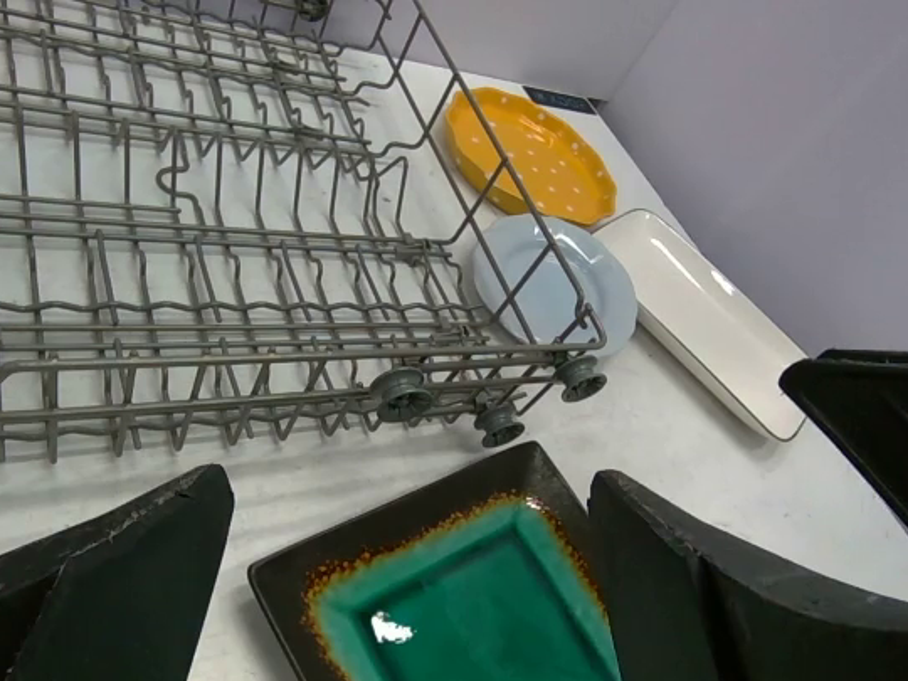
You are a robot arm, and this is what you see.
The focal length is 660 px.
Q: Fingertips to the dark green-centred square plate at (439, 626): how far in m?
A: 0.224 metres
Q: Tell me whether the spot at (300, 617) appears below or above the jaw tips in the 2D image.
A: below
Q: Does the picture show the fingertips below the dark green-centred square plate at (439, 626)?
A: no
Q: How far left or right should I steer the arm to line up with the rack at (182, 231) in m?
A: 0.161 metres to the left
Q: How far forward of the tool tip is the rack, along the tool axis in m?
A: 0.285 metres
